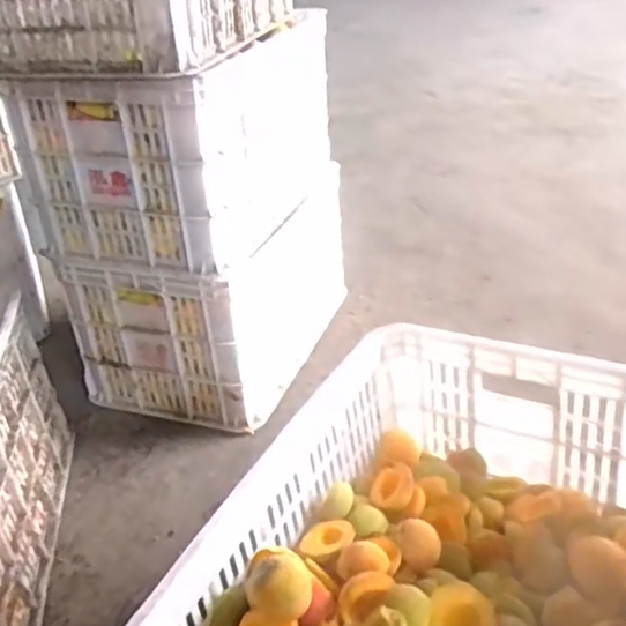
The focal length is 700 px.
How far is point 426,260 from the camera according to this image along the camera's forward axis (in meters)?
1.820

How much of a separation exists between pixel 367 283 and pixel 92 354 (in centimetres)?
71.6

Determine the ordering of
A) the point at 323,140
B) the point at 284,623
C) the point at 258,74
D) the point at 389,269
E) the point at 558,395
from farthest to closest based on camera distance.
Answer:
the point at 389,269 > the point at 323,140 > the point at 258,74 > the point at 558,395 > the point at 284,623

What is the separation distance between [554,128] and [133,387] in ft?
4.216

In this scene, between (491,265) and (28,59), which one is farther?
(491,265)

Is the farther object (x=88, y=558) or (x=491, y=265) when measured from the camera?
(x=491, y=265)

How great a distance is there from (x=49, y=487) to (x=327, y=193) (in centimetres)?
65.4

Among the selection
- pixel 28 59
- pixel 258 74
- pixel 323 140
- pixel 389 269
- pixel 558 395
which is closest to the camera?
pixel 558 395

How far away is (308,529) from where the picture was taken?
0.724 m

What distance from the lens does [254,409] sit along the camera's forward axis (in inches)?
43.33

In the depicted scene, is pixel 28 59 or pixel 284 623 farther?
pixel 28 59

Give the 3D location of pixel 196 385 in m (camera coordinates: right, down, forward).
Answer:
(-0.180, 0.112, 1.089)

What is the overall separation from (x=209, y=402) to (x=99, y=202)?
1.117 ft

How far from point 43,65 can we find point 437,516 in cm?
70.4

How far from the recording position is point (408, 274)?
5.721 feet

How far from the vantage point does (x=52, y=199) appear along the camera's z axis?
3.369 feet

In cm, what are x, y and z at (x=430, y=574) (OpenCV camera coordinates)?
(10.9, 24.2, 65.2)

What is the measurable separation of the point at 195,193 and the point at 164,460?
44.8cm

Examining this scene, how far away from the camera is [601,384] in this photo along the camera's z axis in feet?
2.370

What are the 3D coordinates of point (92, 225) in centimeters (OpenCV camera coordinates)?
(-32.2, -12.8, 102.3)

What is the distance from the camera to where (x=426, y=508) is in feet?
2.416

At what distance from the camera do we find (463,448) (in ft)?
2.820

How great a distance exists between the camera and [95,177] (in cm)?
98.7
